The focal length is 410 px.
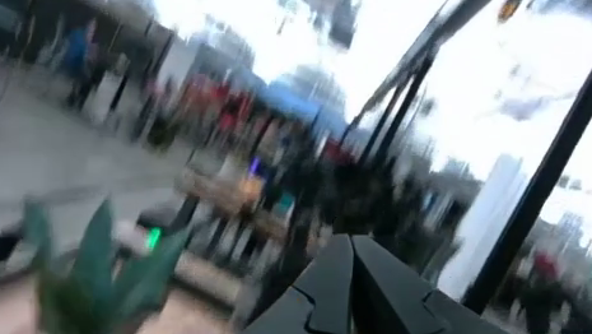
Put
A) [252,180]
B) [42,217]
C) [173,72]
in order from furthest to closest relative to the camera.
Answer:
1. [173,72]
2. [252,180]
3. [42,217]

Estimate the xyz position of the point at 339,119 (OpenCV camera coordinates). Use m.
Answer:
(0.436, -0.471, 4.117)

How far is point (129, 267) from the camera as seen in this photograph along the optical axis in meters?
0.445

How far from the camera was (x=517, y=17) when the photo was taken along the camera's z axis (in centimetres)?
326.8

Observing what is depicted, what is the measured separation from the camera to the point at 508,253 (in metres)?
0.789

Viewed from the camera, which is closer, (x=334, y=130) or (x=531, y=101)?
(x=531, y=101)

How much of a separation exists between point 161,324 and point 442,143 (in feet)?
11.181

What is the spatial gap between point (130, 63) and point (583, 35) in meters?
4.205

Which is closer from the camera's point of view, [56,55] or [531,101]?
[531,101]

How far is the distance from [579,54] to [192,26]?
3.536m

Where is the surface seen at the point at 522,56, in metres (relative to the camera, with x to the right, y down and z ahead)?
(1.918, -0.931, 3.406)

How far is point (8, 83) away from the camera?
4372mm

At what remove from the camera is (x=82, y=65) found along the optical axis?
4584 millimetres

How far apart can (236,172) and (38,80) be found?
3.428 m

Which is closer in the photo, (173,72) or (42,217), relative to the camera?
(42,217)

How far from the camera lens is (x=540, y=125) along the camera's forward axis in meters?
3.481

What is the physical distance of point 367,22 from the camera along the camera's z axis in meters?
3.827

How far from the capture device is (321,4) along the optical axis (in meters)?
3.977

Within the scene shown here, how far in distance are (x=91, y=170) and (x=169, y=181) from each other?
83.0 cm

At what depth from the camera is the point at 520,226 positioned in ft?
2.584

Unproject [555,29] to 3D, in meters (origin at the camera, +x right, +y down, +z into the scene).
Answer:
(1.991, -1.049, 3.073)

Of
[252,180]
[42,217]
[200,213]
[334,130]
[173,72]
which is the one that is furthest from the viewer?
[173,72]

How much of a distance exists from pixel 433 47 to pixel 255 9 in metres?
1.968
